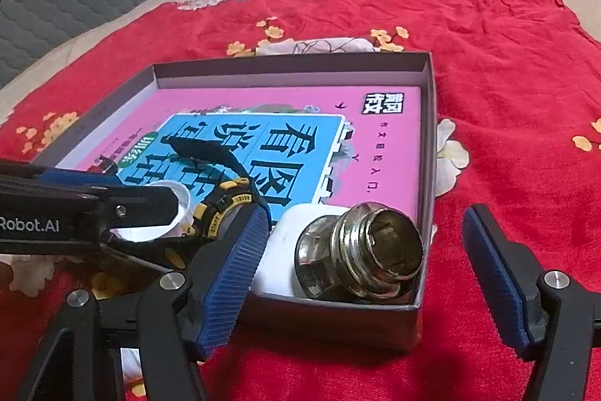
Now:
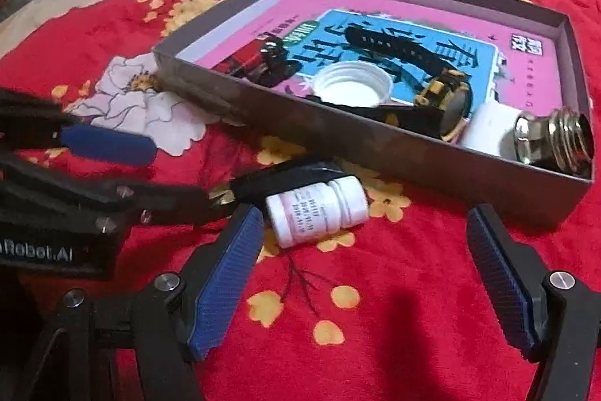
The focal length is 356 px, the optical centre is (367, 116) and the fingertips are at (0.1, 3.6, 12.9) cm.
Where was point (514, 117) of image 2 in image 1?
[302, 230]
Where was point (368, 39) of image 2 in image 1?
[189, 147]
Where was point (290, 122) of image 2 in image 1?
[110, 260]
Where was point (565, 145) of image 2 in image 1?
[351, 267]
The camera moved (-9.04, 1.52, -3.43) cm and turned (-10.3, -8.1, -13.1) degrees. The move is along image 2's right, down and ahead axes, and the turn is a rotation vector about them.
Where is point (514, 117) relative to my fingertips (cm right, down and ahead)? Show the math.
Same point in image 1: (302, 230)
Lens distortion: small
Corrected for the turn = (302, 230) rotated by (10.3, 8.1, 13.1) degrees = (338, 151)
Parallax in x = 338 - 514 = -176 px
Pixels from centre = 338 - 367 = -29 px
Depth = (focal length × move right - pixels from centre × move ahead) / parallax = (356 × (-9.04) - (-29) × (-3.43)) / (-176) = (-3218.24 - 99.47) / (-176) = -3317.71 / (-176) = 18.9 cm
Right of the camera ≈ 8.3 cm
Down from the camera ≈ 0.1 cm
Offset = (right, down, depth) - fingertips = (8.3, 0.1, 18.9) - (0.1, 3.6, 12.9) = (8.2, -3.5, 6.0) cm
Between the fingers? no
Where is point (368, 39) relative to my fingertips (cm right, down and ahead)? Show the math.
Same point in image 1: (189, 147)
Lens distortion: too large to triangulate
Estimated depth ≈ 27.4 cm
Right of the camera = (x - centre x) × depth / focal length = (368 - 367) × 27.4 / 356 = 0.1 cm
Down from the camera = (y - centre y) × depth / focal length = (39 - 116) × 27.4 / 356 = -5.9 cm
Offset = (right, down, depth) - fingertips = (0.1, -5.9, 27.4) - (0.1, 3.6, 12.9) = (0.0, -9.5, 14.5) cm
Between the fingers? no
